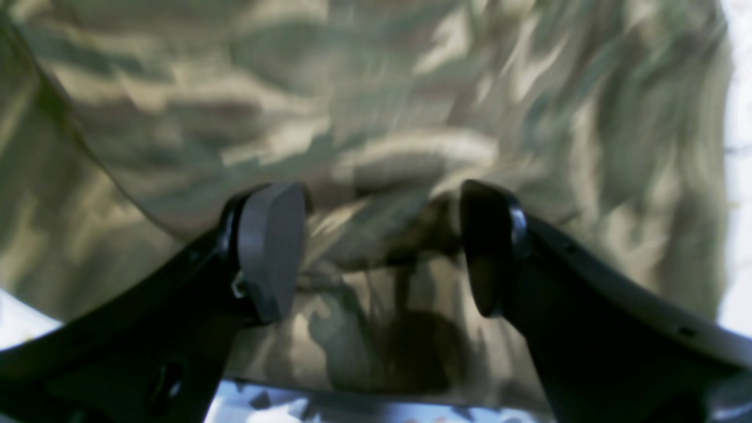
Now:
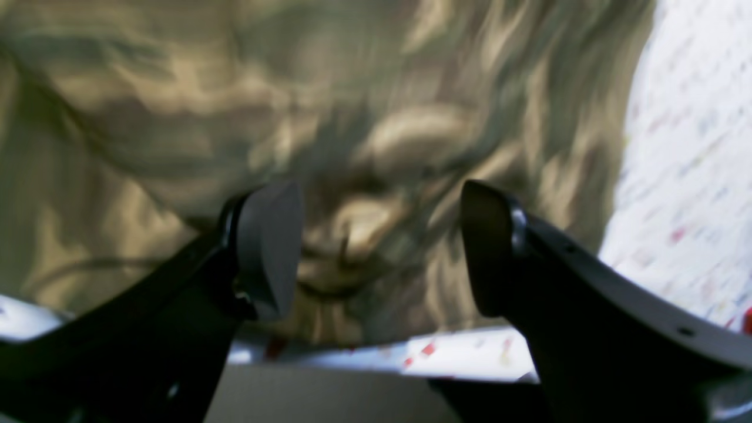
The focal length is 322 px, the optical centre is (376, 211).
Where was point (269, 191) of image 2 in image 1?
on the gripper
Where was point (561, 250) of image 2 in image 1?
on the gripper
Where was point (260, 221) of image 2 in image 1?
on the gripper
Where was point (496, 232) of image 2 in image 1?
on the gripper
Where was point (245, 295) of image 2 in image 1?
on the gripper
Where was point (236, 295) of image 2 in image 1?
on the gripper
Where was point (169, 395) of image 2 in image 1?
on the gripper
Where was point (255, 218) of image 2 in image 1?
on the gripper
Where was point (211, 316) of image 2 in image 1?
on the gripper
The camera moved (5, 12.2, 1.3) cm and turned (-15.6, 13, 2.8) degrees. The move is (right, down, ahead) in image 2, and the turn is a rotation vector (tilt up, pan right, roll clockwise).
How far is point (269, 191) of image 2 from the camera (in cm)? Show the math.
In image 1: it moves with the camera, so can't triangulate
Depth ≈ 9.0 cm
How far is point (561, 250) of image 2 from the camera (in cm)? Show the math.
In image 1: it moves with the camera, so can't triangulate
Depth ≈ 7.0 cm
